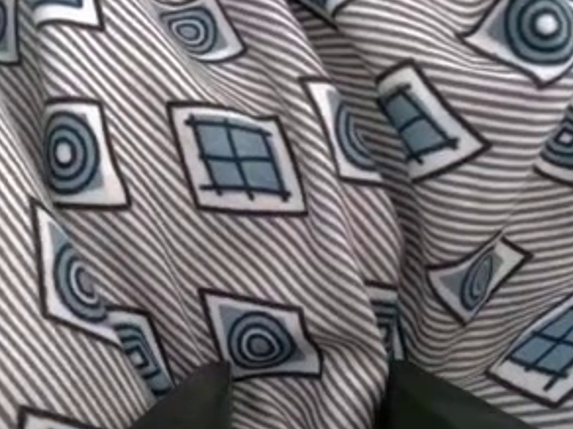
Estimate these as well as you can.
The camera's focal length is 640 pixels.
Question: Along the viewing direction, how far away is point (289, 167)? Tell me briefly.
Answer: I'd say 112 mm.

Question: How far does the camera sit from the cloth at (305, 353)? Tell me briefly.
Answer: About 101 mm from the camera.

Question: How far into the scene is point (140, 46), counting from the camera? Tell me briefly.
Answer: Around 114 mm.

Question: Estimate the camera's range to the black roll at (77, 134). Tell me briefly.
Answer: This photo doesn't show any black roll.

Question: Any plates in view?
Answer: no

